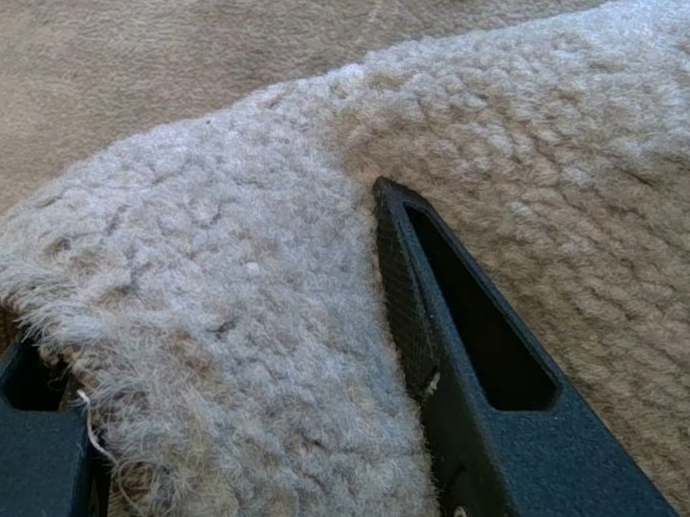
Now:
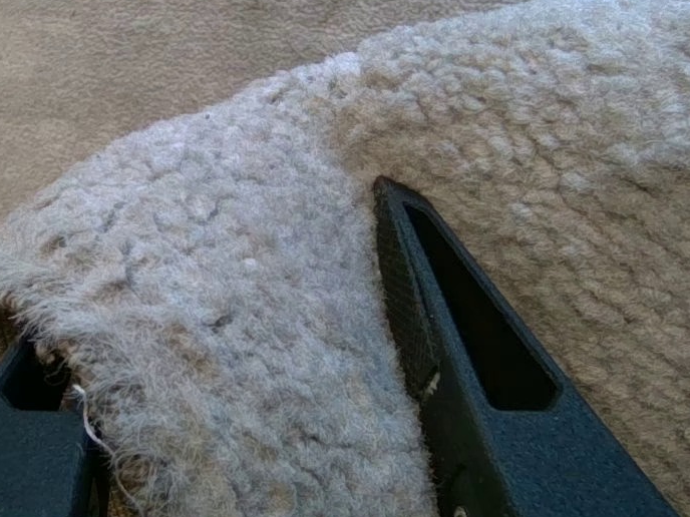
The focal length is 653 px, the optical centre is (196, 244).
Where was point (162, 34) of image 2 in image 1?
[161, 99]
